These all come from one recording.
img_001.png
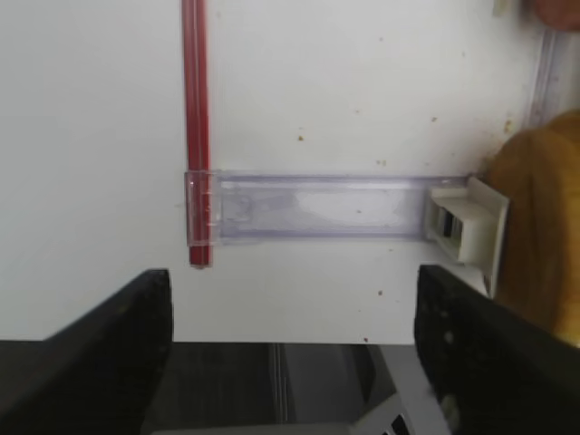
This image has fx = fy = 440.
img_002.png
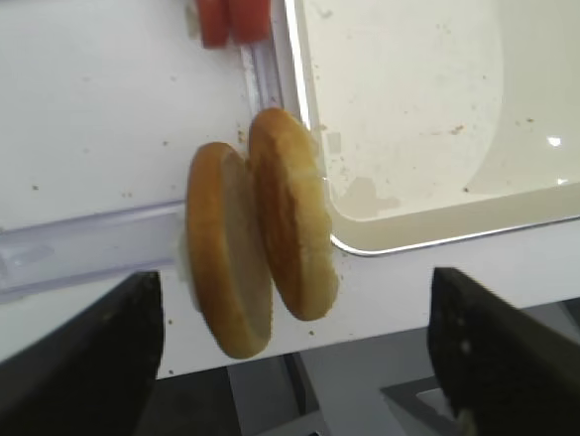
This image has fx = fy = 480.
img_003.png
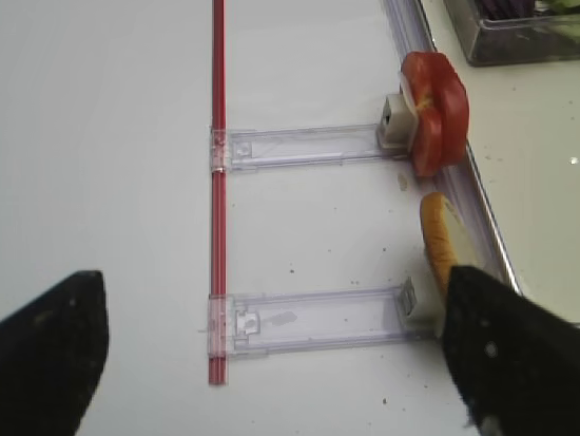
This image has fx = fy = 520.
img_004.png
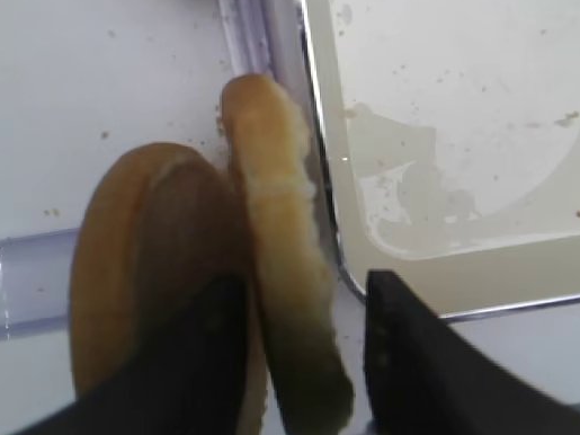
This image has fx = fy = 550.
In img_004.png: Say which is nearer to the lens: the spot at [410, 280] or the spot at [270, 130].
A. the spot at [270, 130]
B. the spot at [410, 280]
A

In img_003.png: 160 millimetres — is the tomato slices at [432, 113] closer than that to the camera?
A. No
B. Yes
A

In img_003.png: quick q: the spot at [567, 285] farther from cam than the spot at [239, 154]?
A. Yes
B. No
B

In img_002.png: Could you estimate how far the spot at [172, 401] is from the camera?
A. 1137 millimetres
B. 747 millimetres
A

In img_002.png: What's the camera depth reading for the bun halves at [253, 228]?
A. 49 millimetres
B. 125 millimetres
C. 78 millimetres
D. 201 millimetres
D

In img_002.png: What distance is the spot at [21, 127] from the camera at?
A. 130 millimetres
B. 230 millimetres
B

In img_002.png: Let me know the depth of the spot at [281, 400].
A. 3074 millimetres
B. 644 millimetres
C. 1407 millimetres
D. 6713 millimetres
B

